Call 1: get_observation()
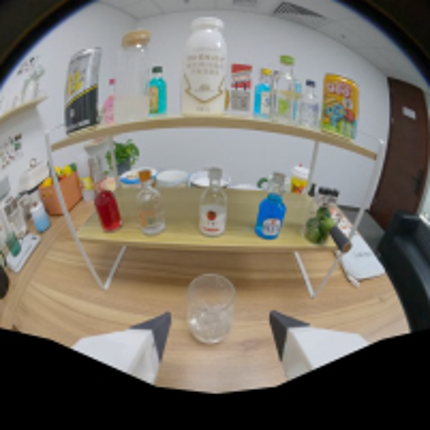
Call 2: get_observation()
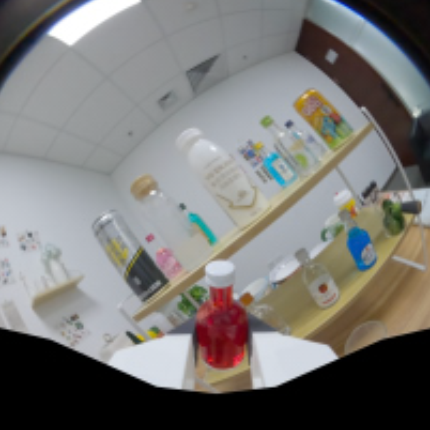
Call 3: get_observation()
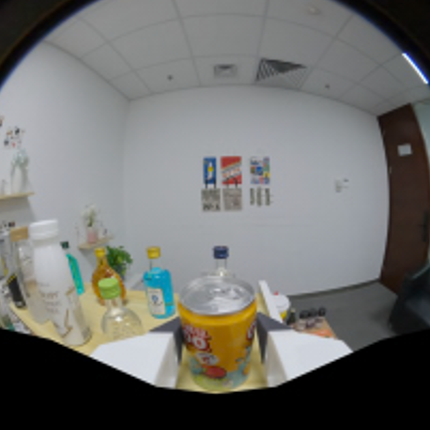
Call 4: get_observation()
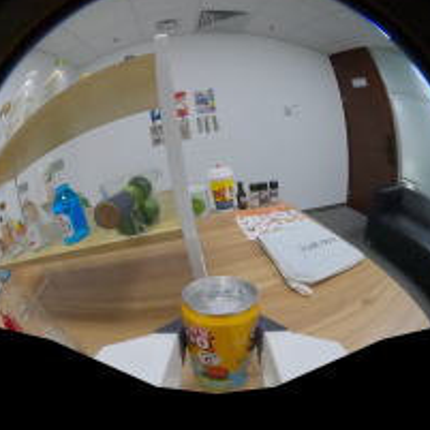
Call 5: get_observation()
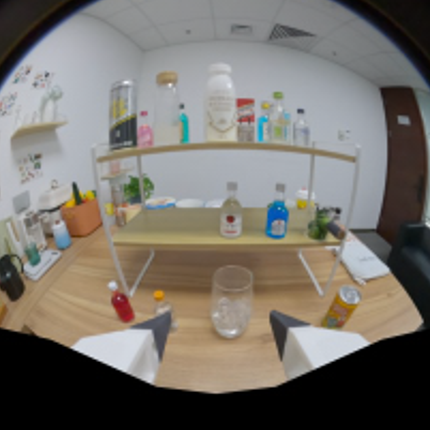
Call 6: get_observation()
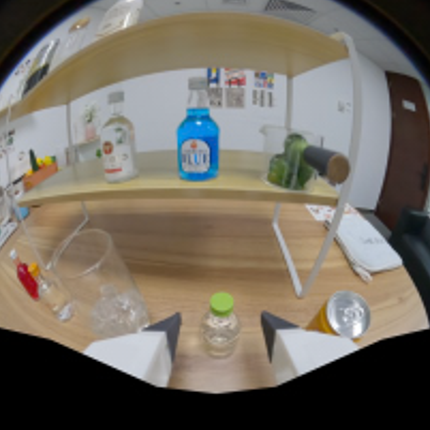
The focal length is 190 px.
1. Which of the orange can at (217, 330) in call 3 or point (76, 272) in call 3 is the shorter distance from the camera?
the orange can at (217, 330) in call 3
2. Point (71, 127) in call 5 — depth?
33.7 inches
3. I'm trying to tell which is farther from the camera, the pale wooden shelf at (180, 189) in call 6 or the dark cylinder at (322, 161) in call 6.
the pale wooden shelf
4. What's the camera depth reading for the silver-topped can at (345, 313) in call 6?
4.3 inches
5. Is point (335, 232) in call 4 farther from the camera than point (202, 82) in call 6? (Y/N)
Y
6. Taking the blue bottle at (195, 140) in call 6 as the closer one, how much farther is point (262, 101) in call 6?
57.5 inches
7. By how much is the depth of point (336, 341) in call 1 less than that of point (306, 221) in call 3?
71.5 inches
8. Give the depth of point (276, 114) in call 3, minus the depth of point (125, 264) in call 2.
61.9 inches
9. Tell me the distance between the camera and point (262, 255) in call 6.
12.5 inches
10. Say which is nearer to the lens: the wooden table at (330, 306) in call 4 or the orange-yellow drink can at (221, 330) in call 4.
the orange-yellow drink can
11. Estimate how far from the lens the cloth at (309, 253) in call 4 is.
12.7 inches
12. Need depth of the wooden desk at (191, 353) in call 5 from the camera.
10.3 inches
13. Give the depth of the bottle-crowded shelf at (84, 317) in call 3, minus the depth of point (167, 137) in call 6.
-65.8 inches
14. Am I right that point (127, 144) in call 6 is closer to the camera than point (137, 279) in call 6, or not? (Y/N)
Y
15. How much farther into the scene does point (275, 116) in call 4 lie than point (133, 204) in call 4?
67.8 inches
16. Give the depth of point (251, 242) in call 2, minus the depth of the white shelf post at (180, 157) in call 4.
73.4 inches
